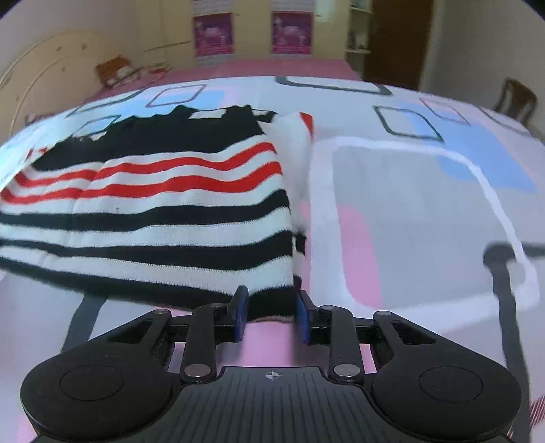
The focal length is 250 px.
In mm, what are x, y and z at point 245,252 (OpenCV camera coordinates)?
(-19, 11, 170)

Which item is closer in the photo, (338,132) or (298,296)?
(298,296)

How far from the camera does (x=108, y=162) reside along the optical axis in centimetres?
23.9

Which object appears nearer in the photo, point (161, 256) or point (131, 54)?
point (161, 256)

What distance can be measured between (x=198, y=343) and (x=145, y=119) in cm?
39.9

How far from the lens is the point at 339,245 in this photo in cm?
18.6

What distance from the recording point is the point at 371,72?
2.419 meters

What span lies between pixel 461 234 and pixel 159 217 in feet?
0.875

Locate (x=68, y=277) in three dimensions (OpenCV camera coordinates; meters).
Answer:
(-0.170, 0.034, 0.158)

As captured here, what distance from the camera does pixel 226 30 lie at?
5.903 feet

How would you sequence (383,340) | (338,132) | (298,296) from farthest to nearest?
1. (338,132)
2. (298,296)
3. (383,340)

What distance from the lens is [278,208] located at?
186mm

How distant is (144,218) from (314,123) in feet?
0.825

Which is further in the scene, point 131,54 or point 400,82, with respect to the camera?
point 400,82

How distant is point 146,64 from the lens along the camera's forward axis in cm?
195.0

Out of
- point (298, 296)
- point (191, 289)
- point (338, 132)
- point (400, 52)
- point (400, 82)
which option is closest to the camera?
point (298, 296)

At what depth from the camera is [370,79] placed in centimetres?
249.5

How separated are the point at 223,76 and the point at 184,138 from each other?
1.320m

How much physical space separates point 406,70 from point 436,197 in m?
3.281

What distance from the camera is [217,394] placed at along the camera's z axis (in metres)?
0.049

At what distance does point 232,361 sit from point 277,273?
2.37 inches

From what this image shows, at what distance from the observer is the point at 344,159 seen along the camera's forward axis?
0.863 ft

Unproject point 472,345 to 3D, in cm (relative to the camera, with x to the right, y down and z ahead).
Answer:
(14.0, 7.7, 12.6)
